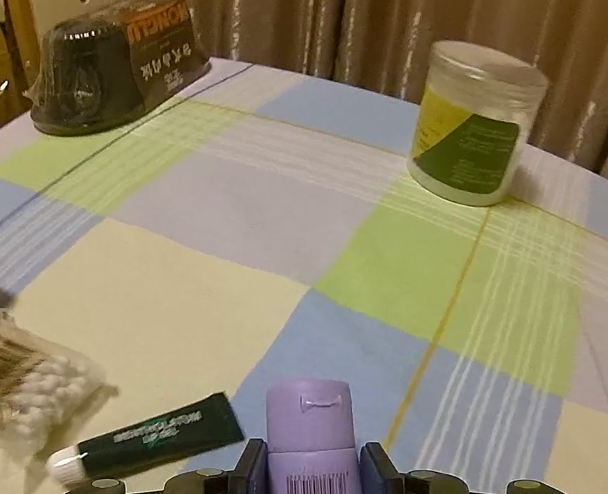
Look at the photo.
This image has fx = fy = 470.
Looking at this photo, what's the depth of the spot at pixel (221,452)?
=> 17.9 centimetres
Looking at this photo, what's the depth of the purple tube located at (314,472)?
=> 11.0 centimetres
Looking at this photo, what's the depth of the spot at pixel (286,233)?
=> 28.6 centimetres
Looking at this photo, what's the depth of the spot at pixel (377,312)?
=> 24.3 centimetres
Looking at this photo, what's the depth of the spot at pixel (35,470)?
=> 16.3 centimetres
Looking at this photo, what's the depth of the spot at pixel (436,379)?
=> 21.2 centimetres
